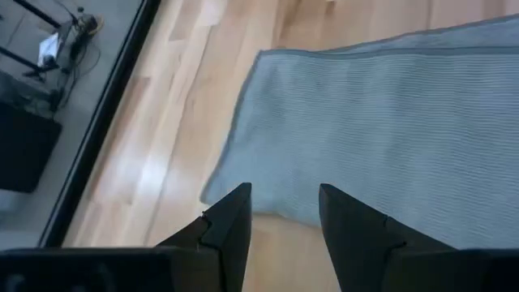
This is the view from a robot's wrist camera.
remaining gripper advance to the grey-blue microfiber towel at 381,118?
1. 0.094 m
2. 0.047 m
1
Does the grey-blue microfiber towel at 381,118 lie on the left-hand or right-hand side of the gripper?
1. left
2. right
2
